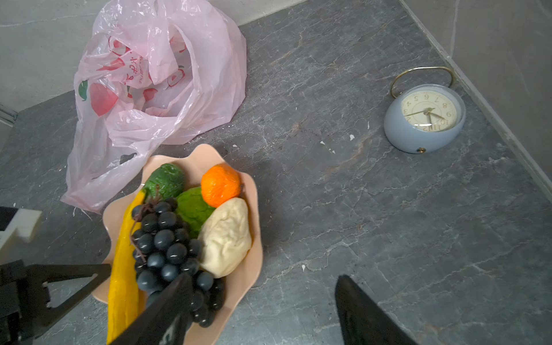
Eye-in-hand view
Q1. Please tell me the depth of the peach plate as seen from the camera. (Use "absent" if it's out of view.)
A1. 22.4 cm

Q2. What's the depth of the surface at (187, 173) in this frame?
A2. 32.2 cm

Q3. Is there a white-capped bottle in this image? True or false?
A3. False

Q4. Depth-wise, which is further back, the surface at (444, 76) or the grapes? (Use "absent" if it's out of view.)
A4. The surface at (444, 76)

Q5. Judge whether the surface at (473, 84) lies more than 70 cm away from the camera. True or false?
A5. False

